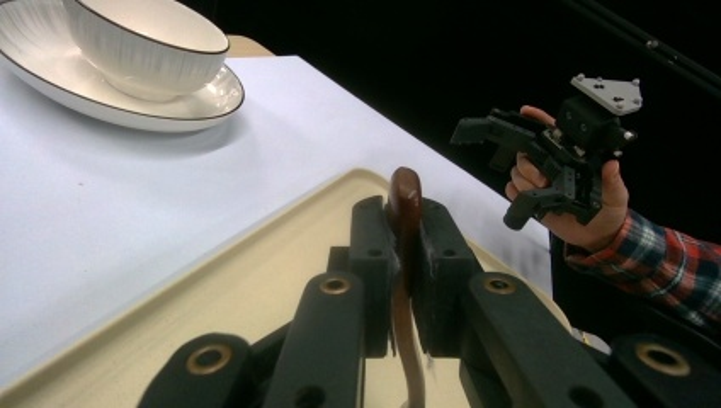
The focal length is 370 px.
Depth of the spot at column 349, row 148 from the viewer?
45.2 cm
Depth of the spot at column 317, row 221 from the viewer?
30.8 cm
Depth of the spot at column 102, row 96 from the viewer?
29.2 cm
